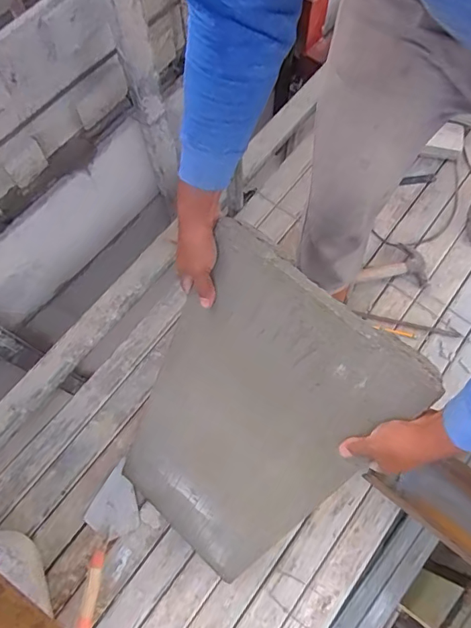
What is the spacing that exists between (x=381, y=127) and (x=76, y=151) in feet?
3.225

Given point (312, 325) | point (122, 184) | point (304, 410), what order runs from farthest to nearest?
point (122, 184) → point (304, 410) → point (312, 325)

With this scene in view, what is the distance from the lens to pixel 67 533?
3.544 feet

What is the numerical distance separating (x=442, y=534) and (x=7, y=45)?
1.364 m

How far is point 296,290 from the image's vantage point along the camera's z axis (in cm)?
57.1

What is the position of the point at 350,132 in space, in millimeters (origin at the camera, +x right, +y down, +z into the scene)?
(153, -241, 605)

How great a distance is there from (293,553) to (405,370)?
0.704m

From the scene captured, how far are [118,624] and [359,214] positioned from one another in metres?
1.003

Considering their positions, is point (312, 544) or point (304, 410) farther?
point (312, 544)

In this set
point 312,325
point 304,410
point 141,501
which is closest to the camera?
point 312,325

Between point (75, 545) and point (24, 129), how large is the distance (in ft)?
3.312

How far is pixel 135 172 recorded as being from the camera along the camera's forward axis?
154.3 cm

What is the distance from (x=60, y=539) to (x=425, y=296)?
1.123 m

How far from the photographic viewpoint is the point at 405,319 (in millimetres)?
1251

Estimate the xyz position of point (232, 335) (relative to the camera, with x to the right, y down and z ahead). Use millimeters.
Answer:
(-4, 32, 673)

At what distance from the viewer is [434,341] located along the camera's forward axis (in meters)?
1.222

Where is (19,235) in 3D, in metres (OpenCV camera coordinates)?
(-0.571, -0.206, 1.204)

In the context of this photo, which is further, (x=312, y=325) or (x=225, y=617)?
(x=225, y=617)

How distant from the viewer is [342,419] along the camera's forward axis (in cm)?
60.9

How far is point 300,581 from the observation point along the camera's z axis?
1.022 metres

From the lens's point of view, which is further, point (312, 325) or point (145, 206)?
point (145, 206)

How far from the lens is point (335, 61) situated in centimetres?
57.5

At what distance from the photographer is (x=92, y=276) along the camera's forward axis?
1.603m
